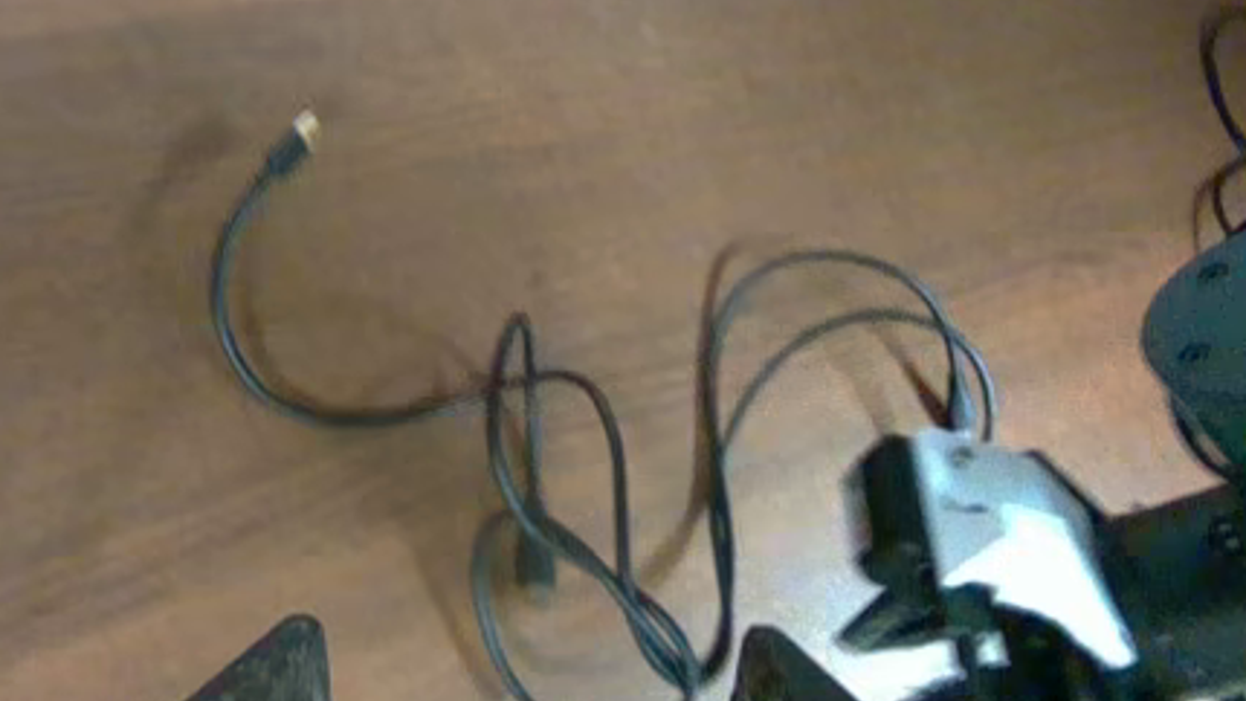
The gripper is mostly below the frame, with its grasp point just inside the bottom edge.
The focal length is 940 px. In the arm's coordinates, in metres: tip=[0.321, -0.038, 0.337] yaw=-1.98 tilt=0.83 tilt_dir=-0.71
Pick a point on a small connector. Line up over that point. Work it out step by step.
Small connector: pixel (294, 149)
Spot straight below the gripper: (291, 652)
Offset right in the image ≈ -0.023 m
Offset up in the image ≈ 0.239 m
Image right, in the arm's axes = (cos(yaw), sin(yaw)) = (cos(-1.98), sin(-1.98)) = (-0.398, -0.917)
Image up, in the arm's axes = (-sin(yaw), cos(yaw)) = (0.917, -0.398)
Move = offset right × image right + offset up × image up = -0.023 × (-0.398, -0.917) + 0.239 × (0.917, -0.398) = (0.228, -0.074) m
Target = tip + move = (0.321, -0.038) + (0.228, -0.074) = (0.549, -0.112) m
Length of the move = √(0.228² + (-0.074)²) = 0.240 m
Lined up before moving (within 0.02 m)? 0.240 ≥ 0.02, so no
